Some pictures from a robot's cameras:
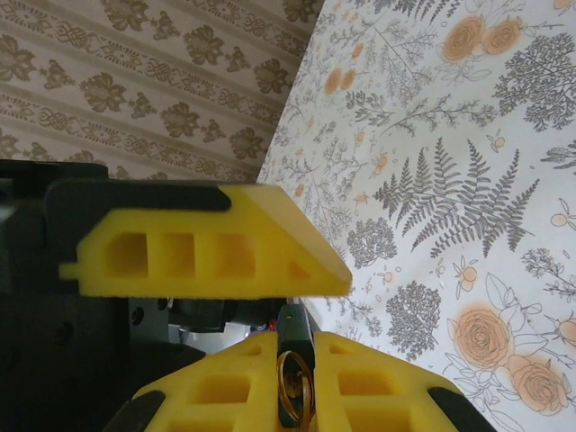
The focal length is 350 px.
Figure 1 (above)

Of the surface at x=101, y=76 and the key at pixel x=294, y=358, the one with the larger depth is the surface at x=101, y=76.
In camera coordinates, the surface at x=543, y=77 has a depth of 24.0cm.
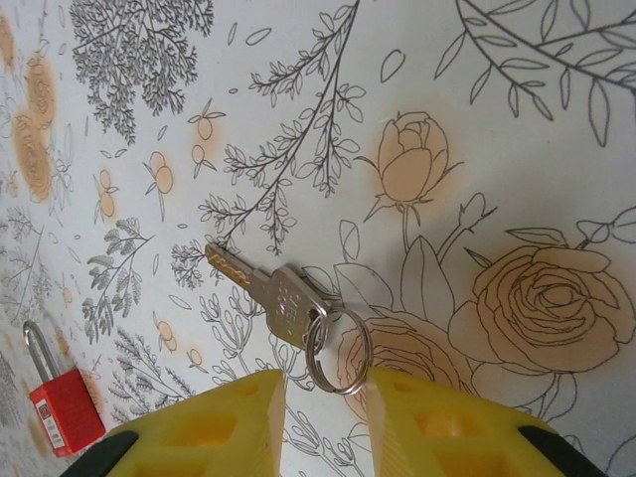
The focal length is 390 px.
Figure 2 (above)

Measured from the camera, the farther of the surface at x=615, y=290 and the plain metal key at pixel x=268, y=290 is the plain metal key at pixel x=268, y=290.
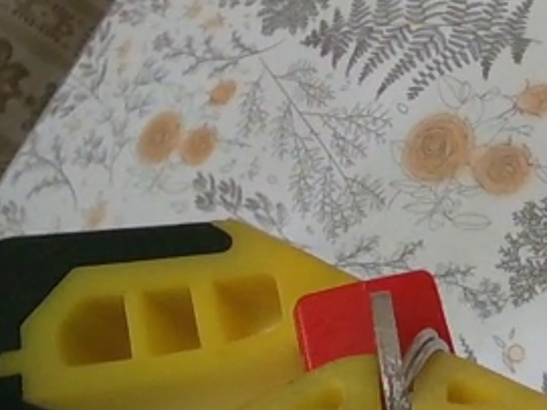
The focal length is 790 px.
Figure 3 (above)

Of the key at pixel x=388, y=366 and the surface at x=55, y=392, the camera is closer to the key at pixel x=388, y=366.
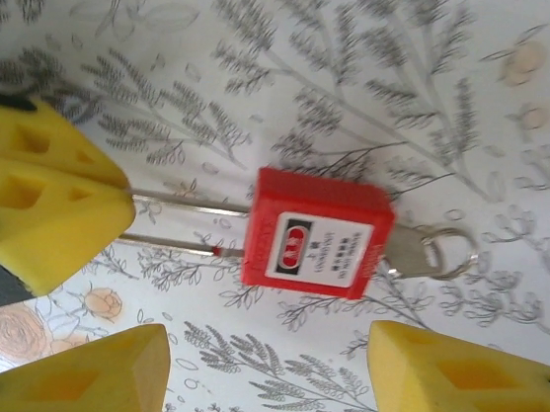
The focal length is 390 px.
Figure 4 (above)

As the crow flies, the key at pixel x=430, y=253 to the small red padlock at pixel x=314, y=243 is 5.3cm.
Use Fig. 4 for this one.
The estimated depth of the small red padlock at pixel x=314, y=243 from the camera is 12.8cm.
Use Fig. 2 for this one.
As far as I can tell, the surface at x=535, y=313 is 7.5cm from the camera.
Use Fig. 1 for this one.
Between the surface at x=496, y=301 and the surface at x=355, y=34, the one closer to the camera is the surface at x=496, y=301.
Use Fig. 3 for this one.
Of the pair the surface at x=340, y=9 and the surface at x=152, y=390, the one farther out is the surface at x=340, y=9.
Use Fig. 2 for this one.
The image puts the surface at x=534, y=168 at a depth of 6.9cm.
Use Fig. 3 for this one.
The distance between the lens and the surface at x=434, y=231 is 39.2cm.
